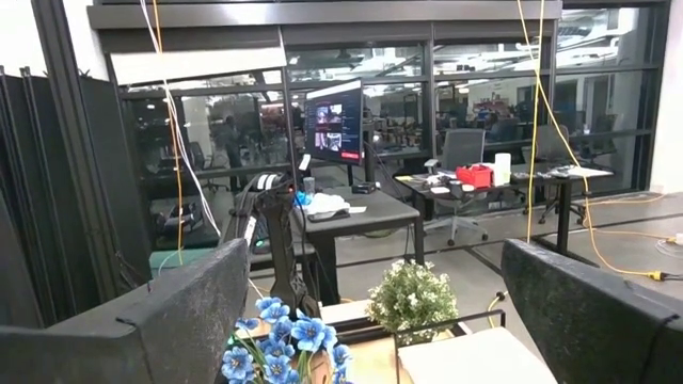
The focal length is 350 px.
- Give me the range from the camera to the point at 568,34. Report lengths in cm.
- about 418.7 cm
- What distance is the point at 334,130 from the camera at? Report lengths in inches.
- about 55.8 in
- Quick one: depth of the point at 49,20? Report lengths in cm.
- about 58.1 cm
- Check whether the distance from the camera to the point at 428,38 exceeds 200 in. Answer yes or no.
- no
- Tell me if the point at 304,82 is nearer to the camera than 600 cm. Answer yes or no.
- yes
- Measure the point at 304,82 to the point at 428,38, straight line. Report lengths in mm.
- about 1379 mm
